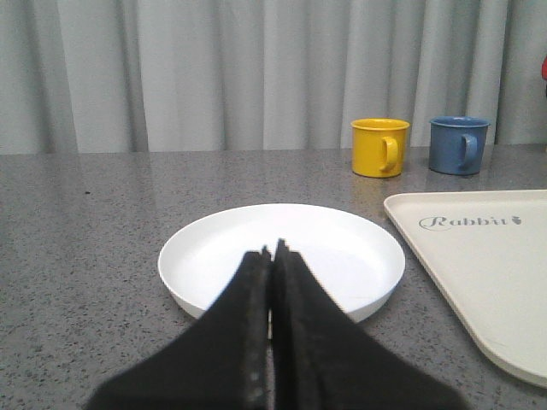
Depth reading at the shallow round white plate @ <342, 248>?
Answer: 14.4 in.
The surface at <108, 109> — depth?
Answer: 27.3 in.
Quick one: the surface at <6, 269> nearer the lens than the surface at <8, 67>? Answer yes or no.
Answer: Yes.
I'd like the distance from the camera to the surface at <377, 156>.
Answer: 21.4 in.
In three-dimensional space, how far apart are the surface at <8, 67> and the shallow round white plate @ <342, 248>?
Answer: 24.2 in.
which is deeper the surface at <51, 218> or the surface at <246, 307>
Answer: The surface at <51, 218>.
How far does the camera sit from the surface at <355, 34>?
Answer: 26.2 in.
